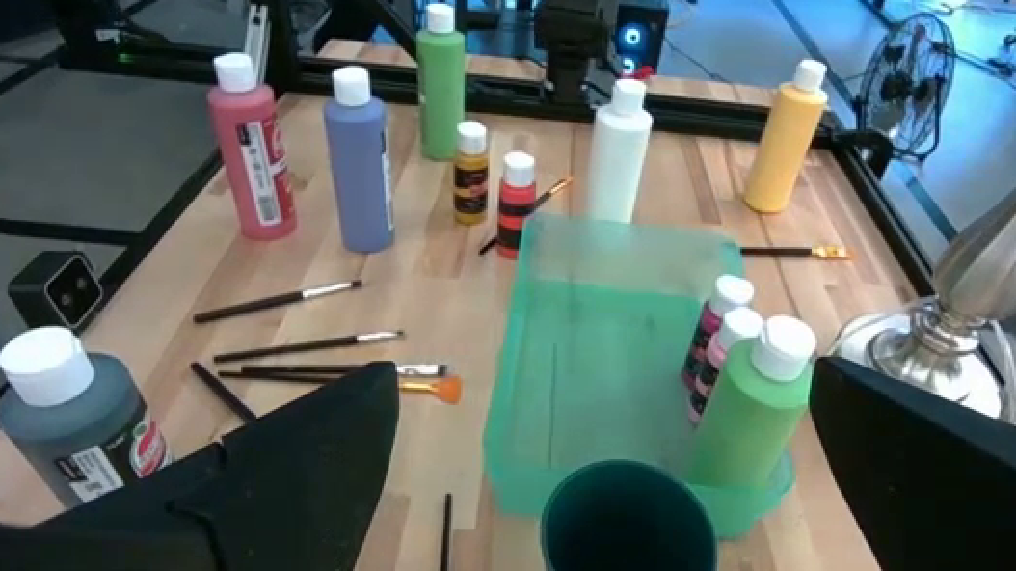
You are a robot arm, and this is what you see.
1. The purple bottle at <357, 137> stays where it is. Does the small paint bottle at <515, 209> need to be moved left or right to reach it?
left
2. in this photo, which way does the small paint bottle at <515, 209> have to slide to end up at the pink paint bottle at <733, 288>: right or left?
right
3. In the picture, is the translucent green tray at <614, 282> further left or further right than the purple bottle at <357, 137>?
right
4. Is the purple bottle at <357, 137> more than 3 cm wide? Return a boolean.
True
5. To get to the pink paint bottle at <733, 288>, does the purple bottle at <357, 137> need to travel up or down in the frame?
down
